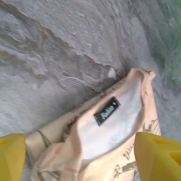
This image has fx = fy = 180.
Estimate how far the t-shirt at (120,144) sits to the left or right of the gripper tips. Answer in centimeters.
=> right by 5.4
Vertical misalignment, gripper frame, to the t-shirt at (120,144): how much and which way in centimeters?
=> down by 10.8
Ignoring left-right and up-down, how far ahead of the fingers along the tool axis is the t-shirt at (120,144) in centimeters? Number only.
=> 10.2
